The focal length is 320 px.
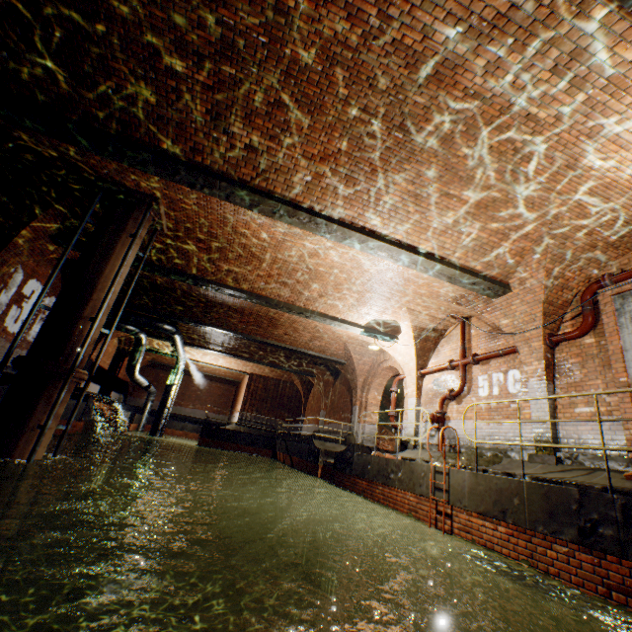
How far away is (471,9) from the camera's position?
350cm

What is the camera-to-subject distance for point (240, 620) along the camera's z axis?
9469 mm

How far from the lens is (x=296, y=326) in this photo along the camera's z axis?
47.0ft

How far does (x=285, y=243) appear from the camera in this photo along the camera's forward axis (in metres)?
8.42

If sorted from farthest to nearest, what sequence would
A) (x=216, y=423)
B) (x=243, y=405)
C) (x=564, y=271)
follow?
(x=216, y=423)
(x=243, y=405)
(x=564, y=271)

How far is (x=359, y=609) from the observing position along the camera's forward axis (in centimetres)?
821

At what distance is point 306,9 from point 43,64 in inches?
168

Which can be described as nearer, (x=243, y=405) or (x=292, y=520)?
(x=292, y=520)

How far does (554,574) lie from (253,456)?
19003 millimetres

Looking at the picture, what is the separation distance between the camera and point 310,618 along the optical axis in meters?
9.24

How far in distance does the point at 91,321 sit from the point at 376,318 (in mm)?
8511

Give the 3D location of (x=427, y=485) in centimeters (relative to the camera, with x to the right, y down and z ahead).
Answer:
(250, 381, 711)

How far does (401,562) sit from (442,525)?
1939 millimetres

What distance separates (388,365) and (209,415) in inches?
925

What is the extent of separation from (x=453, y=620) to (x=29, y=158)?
12633 mm

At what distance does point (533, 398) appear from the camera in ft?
17.7

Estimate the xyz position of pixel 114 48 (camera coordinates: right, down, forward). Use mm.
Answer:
(-2971, -3929, 4648)

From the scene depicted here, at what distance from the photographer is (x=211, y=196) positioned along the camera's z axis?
21.6 feet

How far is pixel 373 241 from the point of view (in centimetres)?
704

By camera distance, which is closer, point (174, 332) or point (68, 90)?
point (68, 90)

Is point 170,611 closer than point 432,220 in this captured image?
No

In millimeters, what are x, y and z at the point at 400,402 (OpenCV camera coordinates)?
(5715, 5849, 21391)

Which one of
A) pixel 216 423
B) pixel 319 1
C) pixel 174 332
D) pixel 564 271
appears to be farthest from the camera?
pixel 216 423
